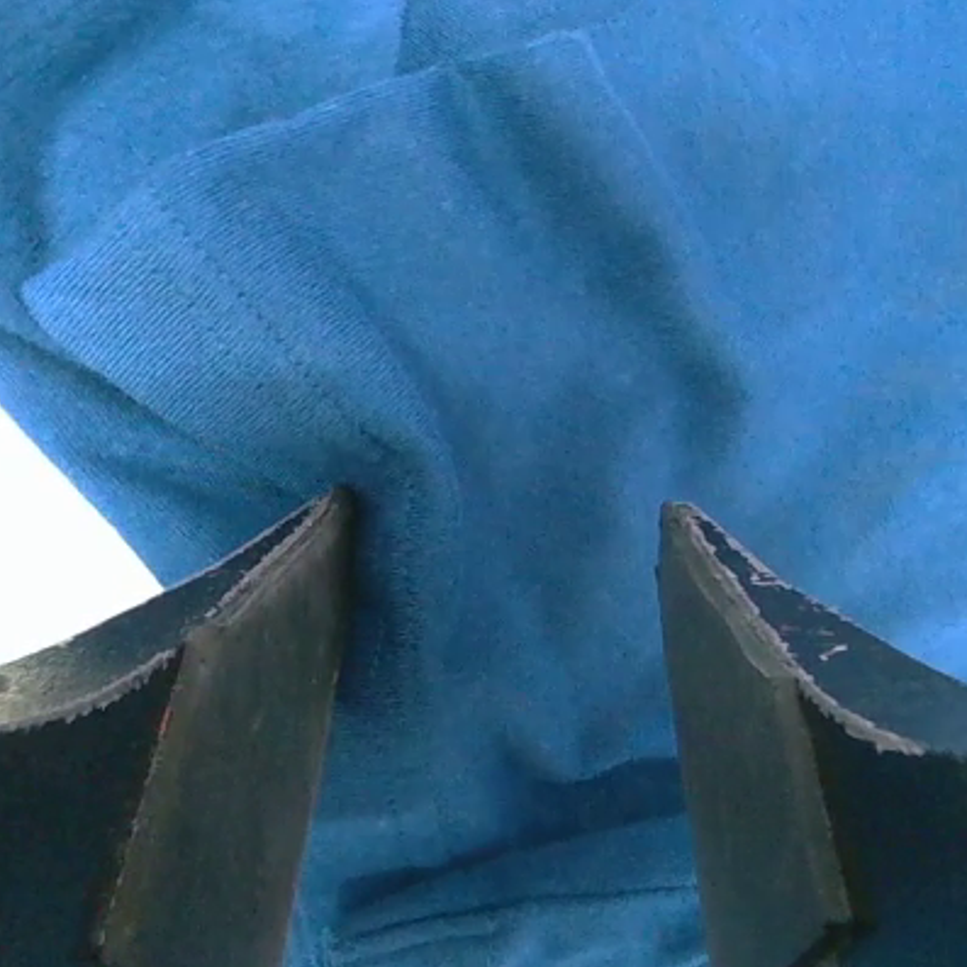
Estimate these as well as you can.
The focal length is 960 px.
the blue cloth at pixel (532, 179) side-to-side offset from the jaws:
Right by 0.4cm.
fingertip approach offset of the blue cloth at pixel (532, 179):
3.9cm.
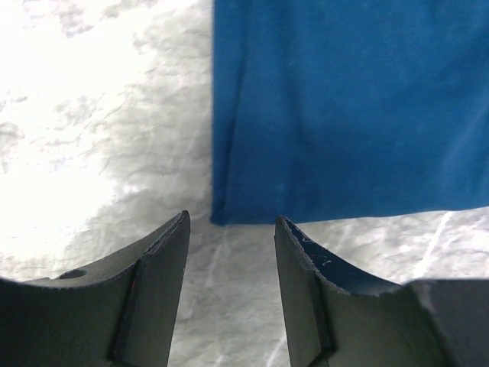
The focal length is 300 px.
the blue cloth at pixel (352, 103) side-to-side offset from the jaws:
Right by 6.7cm.
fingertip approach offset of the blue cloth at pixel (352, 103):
6.2cm.
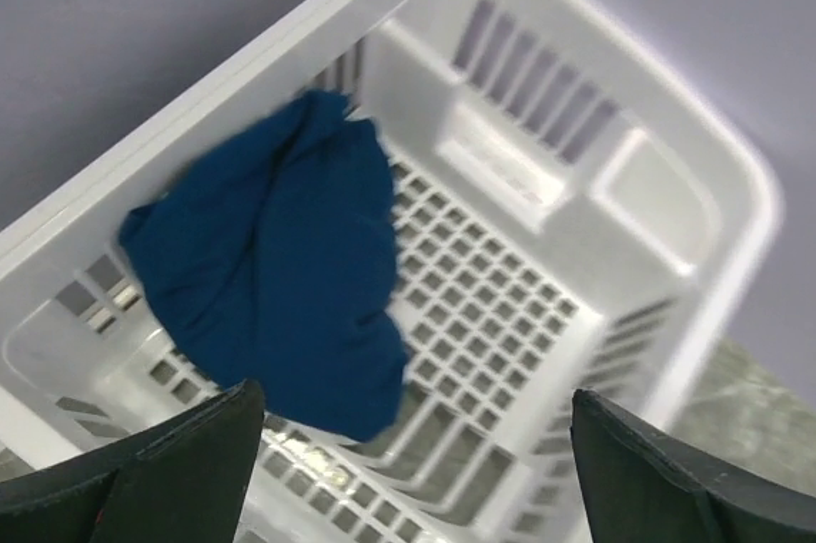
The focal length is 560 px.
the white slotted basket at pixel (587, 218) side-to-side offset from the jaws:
Right by 11.3cm.
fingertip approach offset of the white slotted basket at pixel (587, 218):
24.5cm.
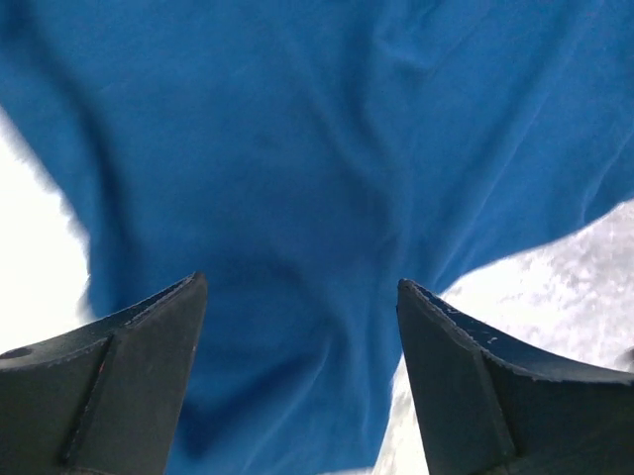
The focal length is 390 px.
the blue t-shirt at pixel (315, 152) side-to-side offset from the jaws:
Right by 0.5cm.
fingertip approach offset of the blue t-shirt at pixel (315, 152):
9.2cm.
